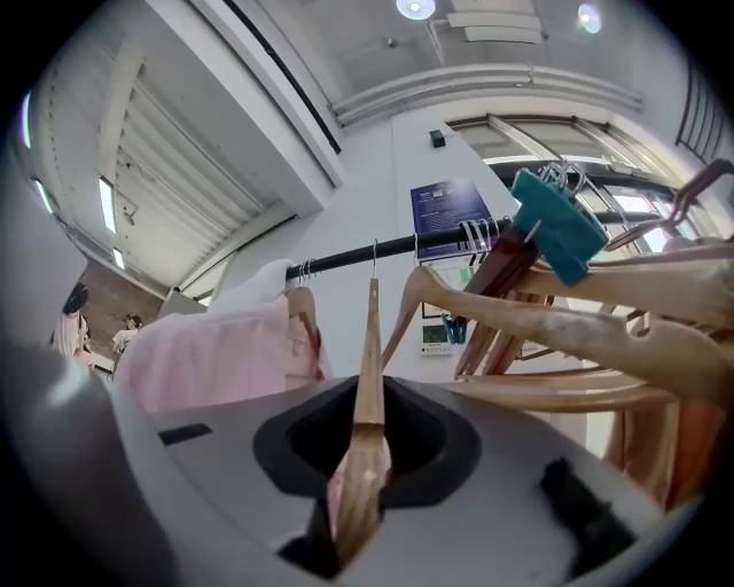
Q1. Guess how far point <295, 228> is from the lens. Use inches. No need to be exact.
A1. I'd say 48in.

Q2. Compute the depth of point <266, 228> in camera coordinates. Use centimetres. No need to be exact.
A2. Approximately 146cm.

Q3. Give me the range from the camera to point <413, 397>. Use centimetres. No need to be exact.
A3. It's 7cm away.

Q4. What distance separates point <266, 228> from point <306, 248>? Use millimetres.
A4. I'd say 819mm.

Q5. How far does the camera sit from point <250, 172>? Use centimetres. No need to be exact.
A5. It's 112cm away.

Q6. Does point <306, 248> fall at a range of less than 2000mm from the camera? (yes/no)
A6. Yes

